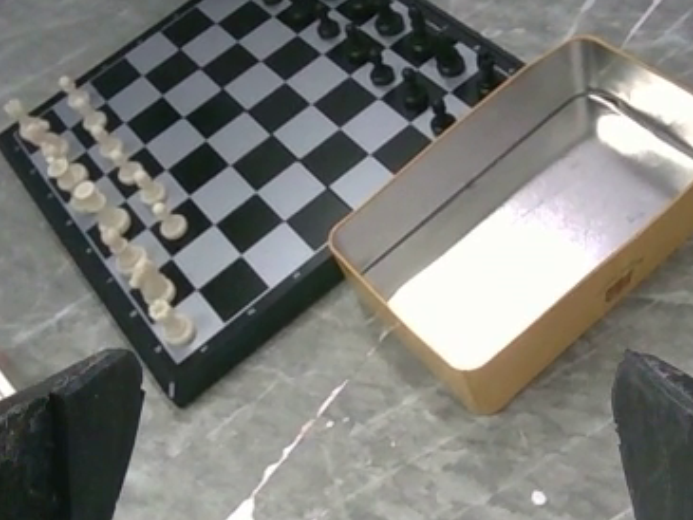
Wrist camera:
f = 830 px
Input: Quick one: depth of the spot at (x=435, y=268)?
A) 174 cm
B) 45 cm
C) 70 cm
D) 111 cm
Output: B) 45 cm
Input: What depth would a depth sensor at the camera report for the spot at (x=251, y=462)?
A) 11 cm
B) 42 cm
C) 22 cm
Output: B) 42 cm
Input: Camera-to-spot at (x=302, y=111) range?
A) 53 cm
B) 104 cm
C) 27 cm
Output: A) 53 cm
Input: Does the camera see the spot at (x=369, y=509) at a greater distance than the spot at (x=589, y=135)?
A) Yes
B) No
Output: B) No
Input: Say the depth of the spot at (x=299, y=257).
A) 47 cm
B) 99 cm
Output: A) 47 cm
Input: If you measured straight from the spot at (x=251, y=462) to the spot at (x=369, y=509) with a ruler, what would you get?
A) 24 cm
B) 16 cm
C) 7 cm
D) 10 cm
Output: C) 7 cm
